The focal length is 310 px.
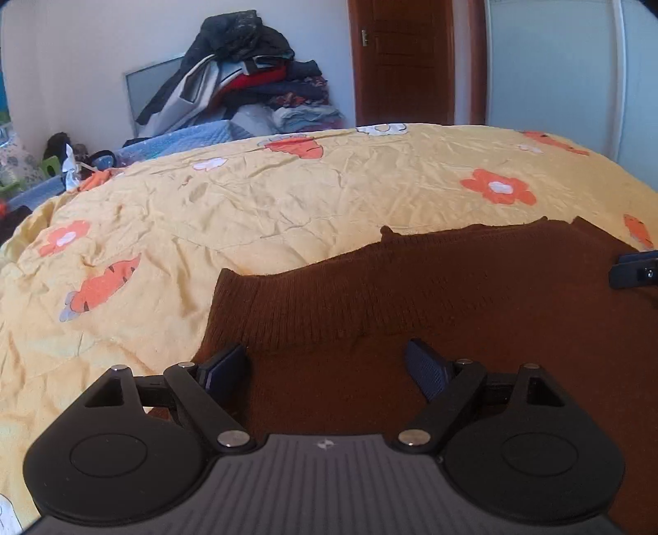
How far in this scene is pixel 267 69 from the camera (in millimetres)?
1515

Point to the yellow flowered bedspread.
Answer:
(288, 197)

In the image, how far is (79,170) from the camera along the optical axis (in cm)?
50.6

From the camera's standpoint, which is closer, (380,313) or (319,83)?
(380,313)

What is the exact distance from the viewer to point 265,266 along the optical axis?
0.693 feet

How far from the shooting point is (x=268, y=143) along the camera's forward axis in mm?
479

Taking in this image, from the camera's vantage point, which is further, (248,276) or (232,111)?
(232,111)

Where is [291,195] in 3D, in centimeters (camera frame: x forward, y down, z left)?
(30.0, -8.1, 3.4)

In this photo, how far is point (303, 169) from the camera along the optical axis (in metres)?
0.359

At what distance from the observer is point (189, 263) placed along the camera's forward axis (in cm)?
22.1

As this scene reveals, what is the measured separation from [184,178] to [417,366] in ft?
1.268

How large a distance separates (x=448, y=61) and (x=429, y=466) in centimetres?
295.1

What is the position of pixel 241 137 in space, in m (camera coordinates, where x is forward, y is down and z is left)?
(0.793, -0.396, 0.238)

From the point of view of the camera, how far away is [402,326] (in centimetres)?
14.6

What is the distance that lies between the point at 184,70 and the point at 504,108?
5.998 ft

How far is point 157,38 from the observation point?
5.174 ft

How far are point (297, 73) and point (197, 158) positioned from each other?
1.696m

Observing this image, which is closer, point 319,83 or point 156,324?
point 156,324
